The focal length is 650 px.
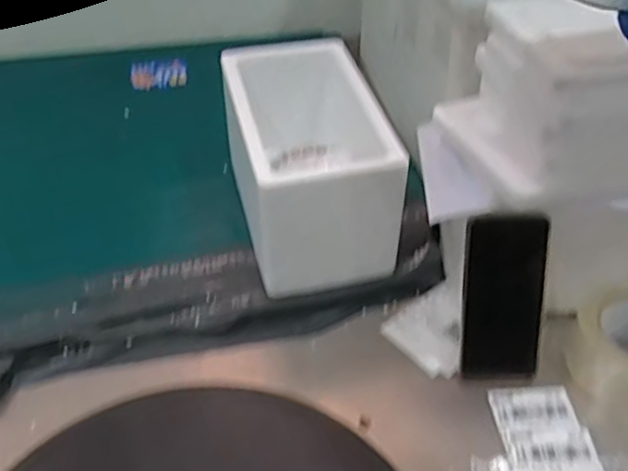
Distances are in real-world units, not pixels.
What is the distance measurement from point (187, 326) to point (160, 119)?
0.409 metres

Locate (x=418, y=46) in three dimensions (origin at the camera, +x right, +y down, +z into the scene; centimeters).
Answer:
(13.1, -23.7, 80.9)

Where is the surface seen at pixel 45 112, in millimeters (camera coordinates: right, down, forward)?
(-395, -181, 950)

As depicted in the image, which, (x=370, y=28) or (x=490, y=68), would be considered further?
(x=370, y=28)

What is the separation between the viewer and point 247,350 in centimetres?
66.1

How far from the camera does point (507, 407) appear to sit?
0.606 m

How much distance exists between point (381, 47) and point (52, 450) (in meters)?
0.692

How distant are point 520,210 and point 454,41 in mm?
233

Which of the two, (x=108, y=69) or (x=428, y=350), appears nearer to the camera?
(x=428, y=350)

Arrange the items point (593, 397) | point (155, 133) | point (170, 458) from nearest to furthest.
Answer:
point (170, 458) < point (593, 397) < point (155, 133)

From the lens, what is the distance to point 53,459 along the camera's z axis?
0.566m

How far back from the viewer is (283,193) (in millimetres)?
605

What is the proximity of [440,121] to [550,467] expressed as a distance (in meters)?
0.326

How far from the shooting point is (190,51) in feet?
3.392

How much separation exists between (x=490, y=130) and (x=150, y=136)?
20.72 inches

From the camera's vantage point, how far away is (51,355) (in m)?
0.635

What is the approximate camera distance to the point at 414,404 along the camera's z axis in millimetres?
614

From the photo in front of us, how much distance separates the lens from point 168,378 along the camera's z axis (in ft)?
2.079

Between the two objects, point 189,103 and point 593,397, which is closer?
point 593,397

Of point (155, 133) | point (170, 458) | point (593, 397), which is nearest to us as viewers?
point (170, 458)

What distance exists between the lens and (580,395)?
2.053 feet

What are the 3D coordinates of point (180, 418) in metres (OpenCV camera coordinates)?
(-0.123, 0.169, 0.594)

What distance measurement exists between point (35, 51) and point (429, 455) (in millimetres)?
876
